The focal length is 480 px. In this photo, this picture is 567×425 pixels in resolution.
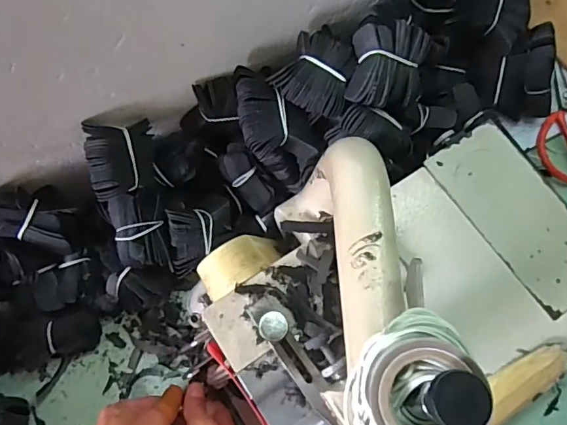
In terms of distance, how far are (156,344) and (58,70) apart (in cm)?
30.2

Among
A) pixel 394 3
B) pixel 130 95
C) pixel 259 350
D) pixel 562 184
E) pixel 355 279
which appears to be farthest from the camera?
pixel 562 184

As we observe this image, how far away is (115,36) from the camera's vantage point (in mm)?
368

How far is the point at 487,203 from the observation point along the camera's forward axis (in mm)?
452

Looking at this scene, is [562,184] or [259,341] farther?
[562,184]

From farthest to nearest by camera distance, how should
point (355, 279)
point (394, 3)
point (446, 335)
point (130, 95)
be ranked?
1. point (394, 3)
2. point (130, 95)
3. point (355, 279)
4. point (446, 335)

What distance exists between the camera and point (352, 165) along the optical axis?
33.8cm

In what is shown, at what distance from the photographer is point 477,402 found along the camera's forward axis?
18.9 centimetres

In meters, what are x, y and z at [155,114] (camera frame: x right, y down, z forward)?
(-0.131, -0.101, 0.482)

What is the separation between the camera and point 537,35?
1.962 feet

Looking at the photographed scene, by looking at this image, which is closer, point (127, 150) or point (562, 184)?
point (127, 150)

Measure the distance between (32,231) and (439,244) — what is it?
0.381 metres

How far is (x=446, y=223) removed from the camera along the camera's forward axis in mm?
442

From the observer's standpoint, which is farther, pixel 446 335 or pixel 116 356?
pixel 116 356

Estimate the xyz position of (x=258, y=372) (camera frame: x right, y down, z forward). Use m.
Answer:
(-0.020, 0.131, 0.389)

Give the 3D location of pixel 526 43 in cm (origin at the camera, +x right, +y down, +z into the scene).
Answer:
(29.7, -20.7, 59.7)

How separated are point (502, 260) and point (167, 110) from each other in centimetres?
35.3

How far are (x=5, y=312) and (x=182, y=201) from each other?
0.209 meters

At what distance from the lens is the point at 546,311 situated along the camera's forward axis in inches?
16.61

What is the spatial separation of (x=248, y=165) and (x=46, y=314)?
26.3cm

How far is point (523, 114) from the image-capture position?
24.22 inches

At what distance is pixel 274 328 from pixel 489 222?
0.727 feet

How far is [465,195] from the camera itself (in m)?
0.453
